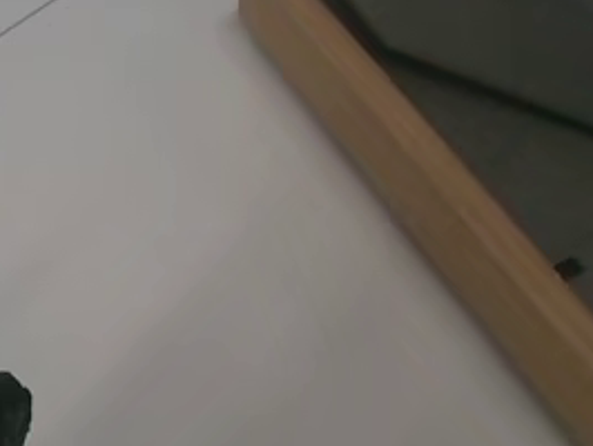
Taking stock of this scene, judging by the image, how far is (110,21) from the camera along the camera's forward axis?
9.83 inches

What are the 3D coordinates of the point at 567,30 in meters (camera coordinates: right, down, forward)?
(0.066, -0.046, 0.225)

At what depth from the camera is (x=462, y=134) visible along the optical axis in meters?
0.205

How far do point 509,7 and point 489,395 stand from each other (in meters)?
0.097

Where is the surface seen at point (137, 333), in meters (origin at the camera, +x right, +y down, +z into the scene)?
(-0.036, 0.025, 0.194)

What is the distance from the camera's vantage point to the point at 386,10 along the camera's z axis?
0.223 m

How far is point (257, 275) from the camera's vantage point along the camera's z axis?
0.675 ft

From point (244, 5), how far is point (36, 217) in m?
0.082

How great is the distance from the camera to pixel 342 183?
0.222 metres

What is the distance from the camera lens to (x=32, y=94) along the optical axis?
0.233m

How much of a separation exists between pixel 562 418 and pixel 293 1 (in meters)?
0.119

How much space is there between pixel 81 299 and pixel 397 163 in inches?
3.11

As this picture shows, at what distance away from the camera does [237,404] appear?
0.611 feet

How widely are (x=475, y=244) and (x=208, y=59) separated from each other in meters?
0.095

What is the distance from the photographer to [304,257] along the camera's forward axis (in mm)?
209

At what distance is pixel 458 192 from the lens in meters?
0.196

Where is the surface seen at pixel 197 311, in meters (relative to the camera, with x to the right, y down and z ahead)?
(-0.023, 0.020, 0.199)
